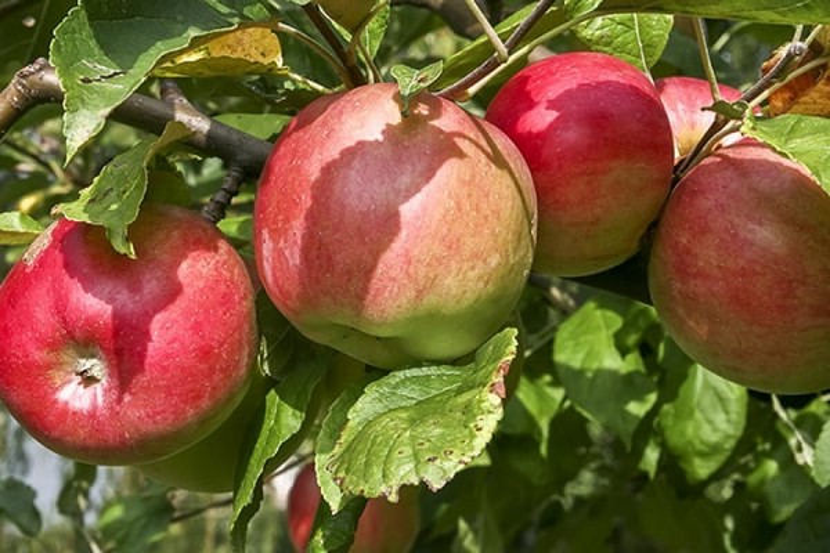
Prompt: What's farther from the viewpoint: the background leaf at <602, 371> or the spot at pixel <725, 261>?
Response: background leaf at <602, 371>

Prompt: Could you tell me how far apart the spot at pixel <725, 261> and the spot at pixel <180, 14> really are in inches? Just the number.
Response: 7.0

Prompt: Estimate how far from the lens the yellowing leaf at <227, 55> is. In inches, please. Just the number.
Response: 22.3

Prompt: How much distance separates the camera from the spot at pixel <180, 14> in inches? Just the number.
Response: 21.8

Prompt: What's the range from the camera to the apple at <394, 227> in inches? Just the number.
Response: 20.7

